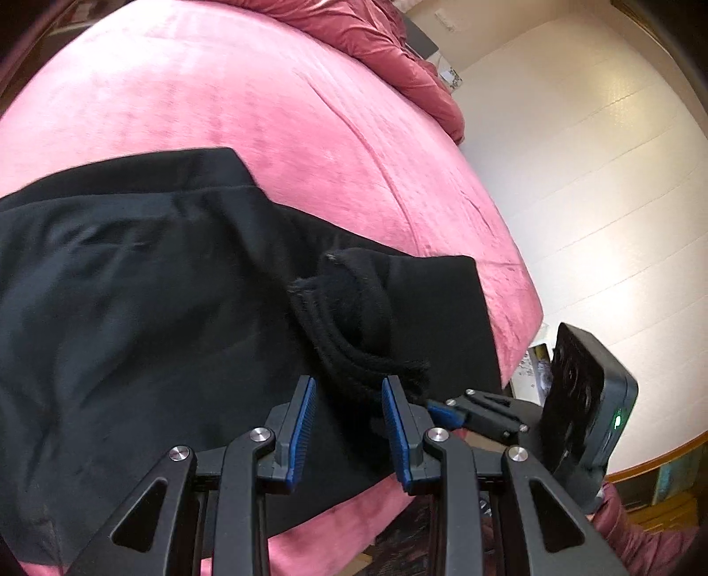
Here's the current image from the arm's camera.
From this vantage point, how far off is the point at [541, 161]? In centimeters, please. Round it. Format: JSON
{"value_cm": 123}
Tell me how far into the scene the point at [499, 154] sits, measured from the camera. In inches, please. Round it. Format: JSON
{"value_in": 56}
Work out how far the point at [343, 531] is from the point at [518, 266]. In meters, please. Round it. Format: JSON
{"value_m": 1.08}
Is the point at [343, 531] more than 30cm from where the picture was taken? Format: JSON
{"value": false}
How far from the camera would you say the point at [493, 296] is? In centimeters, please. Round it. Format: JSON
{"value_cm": 53}
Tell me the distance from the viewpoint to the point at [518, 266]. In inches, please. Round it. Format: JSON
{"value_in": 36}
